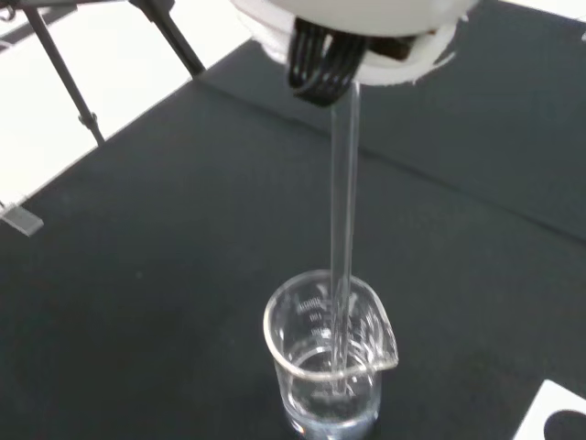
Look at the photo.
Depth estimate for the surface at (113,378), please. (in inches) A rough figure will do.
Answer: 16 inches
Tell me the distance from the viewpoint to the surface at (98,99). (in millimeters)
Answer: 1922 millimeters
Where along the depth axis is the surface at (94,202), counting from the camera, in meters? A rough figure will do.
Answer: 0.52 meters
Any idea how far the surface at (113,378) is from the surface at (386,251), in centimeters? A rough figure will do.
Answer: 23 centimeters
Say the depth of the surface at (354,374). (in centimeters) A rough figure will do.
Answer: 28 centimeters
